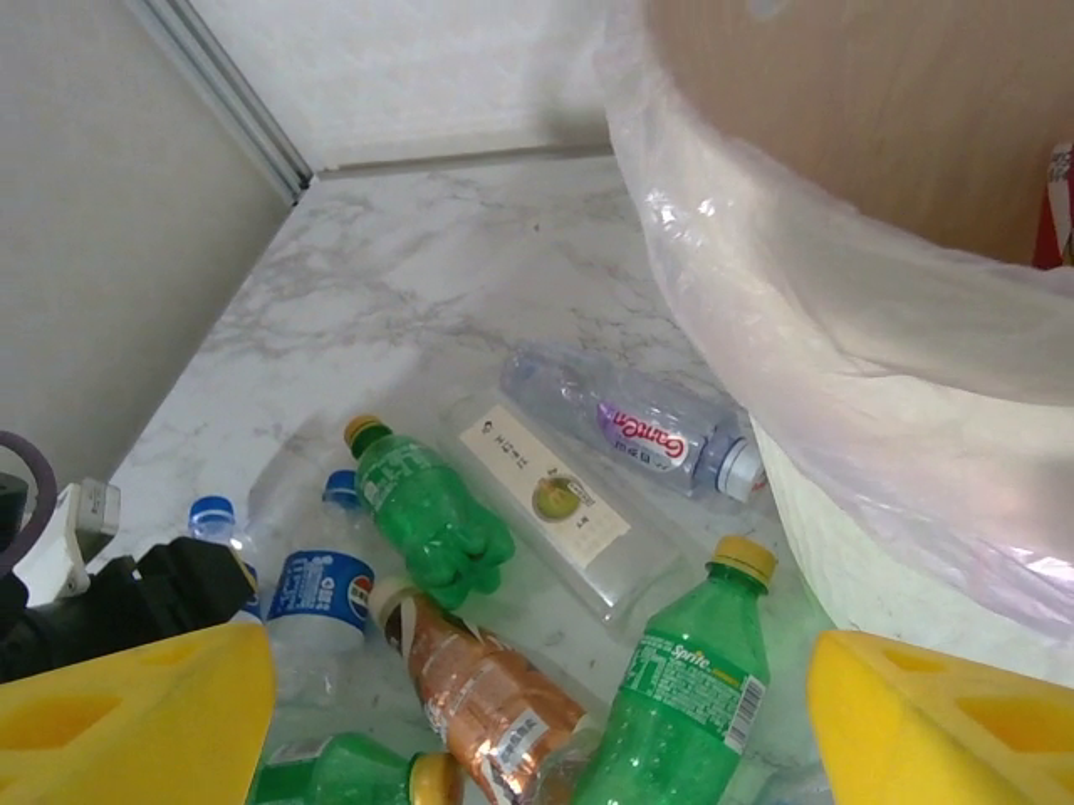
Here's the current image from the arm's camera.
which one closer to camera, the plastic bottle at (655, 426) or the blue cap at (341, 487)? The plastic bottle.
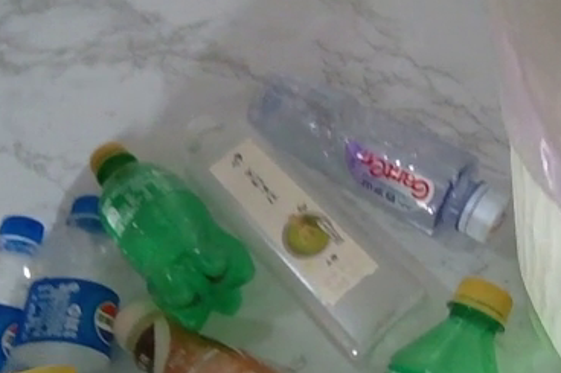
which one closer to camera, the green Sprite bottle at (195, 265) or the blue cap at (19, 233)? The green Sprite bottle.
